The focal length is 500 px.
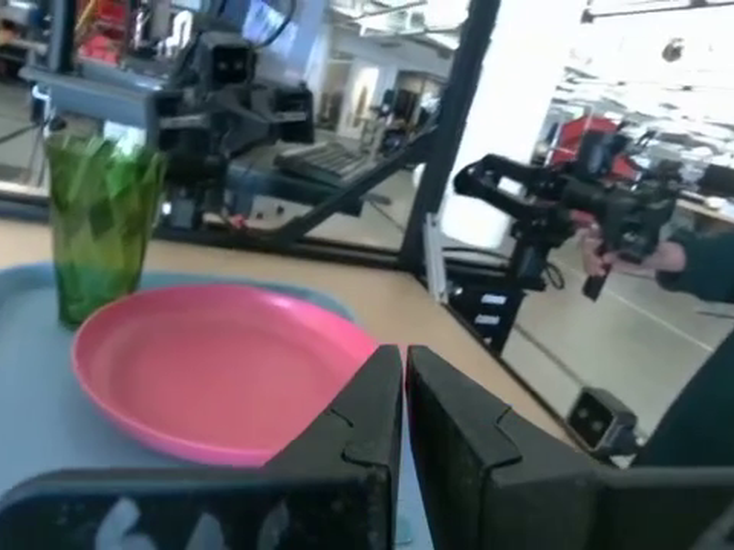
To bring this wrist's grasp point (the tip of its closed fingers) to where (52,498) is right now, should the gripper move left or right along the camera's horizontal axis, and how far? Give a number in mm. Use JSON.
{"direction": "left", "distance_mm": 31}

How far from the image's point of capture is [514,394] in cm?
51.7

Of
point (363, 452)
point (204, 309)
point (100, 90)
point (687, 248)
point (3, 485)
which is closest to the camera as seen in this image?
point (363, 452)

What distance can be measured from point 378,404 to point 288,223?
0.683 meters

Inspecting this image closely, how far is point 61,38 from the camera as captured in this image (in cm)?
99.2

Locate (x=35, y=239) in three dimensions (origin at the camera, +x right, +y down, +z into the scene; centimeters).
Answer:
(-38.5, -4.2, 56.5)

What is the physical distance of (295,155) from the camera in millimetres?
1049

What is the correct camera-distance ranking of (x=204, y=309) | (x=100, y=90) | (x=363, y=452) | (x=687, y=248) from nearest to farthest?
(x=363, y=452) → (x=204, y=309) → (x=687, y=248) → (x=100, y=90)

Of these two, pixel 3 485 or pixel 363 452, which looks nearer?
pixel 363 452

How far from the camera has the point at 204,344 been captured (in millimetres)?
438

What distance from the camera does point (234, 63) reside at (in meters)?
0.529

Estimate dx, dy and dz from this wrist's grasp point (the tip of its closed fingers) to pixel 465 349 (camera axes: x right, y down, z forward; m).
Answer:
(0.109, 0.068, 0.484)

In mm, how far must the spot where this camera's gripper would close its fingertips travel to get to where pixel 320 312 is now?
395

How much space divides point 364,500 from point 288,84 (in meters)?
0.579

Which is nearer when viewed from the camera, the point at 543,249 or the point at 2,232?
the point at 2,232

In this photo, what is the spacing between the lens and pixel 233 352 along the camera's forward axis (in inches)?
17.35

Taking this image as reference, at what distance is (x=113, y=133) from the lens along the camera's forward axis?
1.006 m

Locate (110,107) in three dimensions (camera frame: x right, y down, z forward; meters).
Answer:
(-0.515, -0.337, 0.984)

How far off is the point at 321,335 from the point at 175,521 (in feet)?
1.502

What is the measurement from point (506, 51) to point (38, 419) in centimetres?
393.6

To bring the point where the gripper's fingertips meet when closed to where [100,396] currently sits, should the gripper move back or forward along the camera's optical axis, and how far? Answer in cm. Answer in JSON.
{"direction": "forward", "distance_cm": 21.5}

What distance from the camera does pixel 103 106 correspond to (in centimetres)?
98.3

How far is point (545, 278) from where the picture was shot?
0.931 meters

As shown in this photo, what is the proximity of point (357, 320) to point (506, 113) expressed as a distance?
11.823 ft

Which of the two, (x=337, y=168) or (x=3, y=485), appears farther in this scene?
(x=337, y=168)

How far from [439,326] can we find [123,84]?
860 millimetres

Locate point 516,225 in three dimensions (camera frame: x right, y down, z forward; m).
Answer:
(0.266, -0.089, 0.890)
